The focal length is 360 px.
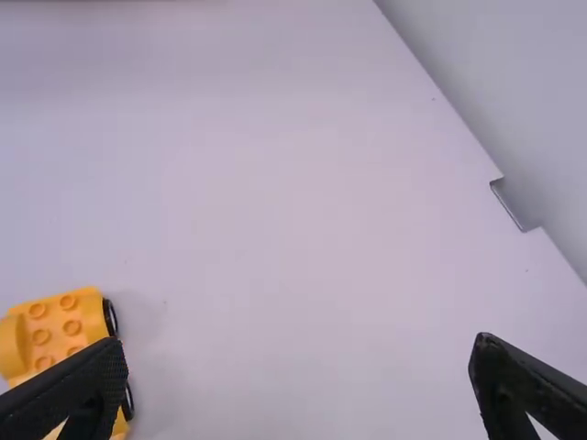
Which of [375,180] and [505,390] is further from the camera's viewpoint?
[375,180]

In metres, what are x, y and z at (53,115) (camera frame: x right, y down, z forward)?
(-0.205, -0.093, 0.302)

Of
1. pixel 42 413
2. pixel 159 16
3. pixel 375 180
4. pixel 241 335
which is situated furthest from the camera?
pixel 159 16

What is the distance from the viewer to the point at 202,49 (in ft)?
1.256

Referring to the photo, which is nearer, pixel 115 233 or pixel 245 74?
pixel 115 233

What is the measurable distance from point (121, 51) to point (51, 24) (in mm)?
70

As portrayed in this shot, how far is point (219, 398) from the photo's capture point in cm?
23.4

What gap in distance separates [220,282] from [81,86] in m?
0.224

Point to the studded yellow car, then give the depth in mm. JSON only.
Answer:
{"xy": [69, 335], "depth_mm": 207}

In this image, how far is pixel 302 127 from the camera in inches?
14.34

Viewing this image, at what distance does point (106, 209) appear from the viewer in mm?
275

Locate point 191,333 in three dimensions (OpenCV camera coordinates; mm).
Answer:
(-72, 75, 248)

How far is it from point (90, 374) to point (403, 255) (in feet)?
0.922

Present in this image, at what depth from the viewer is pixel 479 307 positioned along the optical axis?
1.037 feet

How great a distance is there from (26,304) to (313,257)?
19.7cm

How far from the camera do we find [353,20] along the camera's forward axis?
1.576 feet

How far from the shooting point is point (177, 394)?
229 millimetres

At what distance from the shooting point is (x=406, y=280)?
0.311 metres
